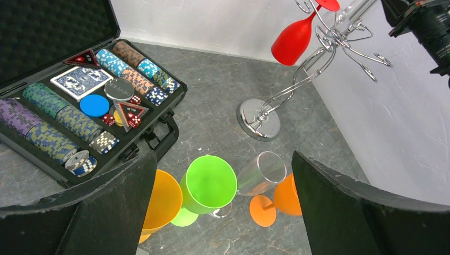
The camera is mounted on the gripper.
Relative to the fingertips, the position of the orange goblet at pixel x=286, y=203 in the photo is lower.
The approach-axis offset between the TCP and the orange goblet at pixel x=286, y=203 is 8.3 cm.
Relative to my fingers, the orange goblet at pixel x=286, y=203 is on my right.
